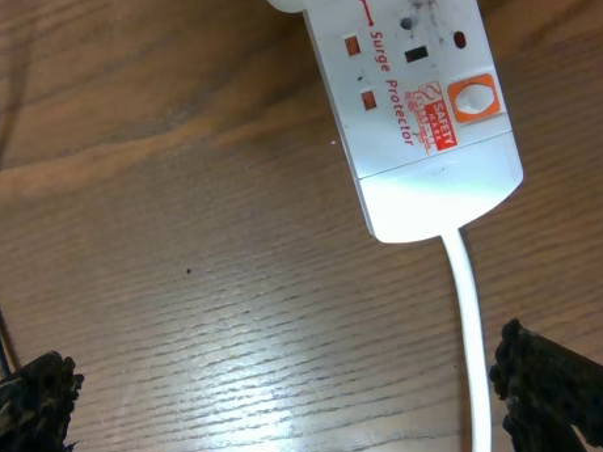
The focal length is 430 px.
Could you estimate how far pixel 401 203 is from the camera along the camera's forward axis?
0.17m

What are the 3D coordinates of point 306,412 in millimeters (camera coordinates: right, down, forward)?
(2, 93, 213)

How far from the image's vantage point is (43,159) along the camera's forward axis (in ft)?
0.66

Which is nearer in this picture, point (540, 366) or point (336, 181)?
point (540, 366)

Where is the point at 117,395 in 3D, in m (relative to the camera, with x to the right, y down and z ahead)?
(-0.096, 0.088, 0.215)

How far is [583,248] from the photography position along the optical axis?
0.658 ft

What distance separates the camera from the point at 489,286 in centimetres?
20.3

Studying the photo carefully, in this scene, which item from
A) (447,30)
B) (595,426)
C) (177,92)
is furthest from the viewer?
(177,92)

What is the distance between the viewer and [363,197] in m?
0.18

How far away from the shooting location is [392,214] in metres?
0.18

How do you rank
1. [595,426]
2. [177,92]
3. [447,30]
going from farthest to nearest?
1. [177,92]
2. [447,30]
3. [595,426]

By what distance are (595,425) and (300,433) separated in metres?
0.17

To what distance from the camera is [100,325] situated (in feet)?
0.69

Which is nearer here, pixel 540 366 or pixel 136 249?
pixel 540 366

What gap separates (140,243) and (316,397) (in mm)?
116

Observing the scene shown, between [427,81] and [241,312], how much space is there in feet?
0.43

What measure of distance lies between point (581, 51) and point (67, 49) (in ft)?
0.77

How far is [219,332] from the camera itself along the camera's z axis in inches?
8.24

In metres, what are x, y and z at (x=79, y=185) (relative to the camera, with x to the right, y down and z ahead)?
(-0.110, -0.020, 0.202)

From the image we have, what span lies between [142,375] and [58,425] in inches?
5.33

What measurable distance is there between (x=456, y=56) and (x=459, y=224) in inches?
2.58

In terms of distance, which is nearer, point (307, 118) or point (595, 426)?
point (595, 426)

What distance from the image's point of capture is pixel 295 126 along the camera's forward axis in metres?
0.20
